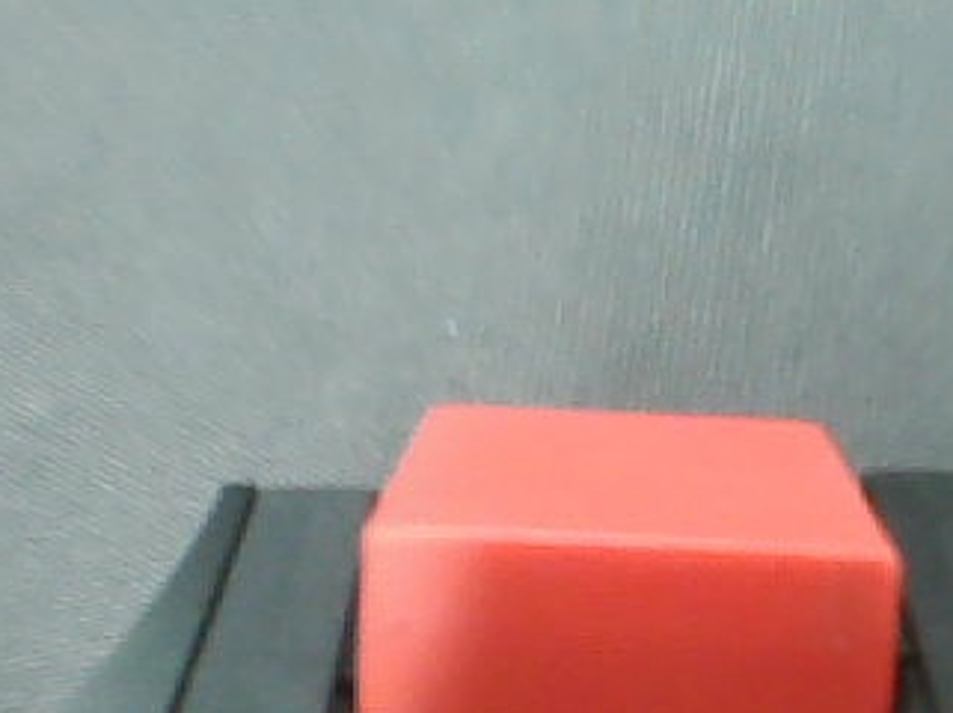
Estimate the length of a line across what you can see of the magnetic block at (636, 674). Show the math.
Real size ≈ 3.2 cm
Opposite edges: (357, 674), (895, 674)
Size in the image = 895 − 357 = 538 px
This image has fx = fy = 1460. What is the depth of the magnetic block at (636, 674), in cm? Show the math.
Distance = focal length × real size ÷ size in the image = 1460 × 3.2 ÷ 538 = 8.7 cm
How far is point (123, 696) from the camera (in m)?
0.085
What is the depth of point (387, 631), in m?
0.089
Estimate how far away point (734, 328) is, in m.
0.290
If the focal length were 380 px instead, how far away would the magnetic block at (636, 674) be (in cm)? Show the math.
Distance = focal length × real size ÷ size in the image = 380 × 3.2 ÷ 538 = 2.3 cm
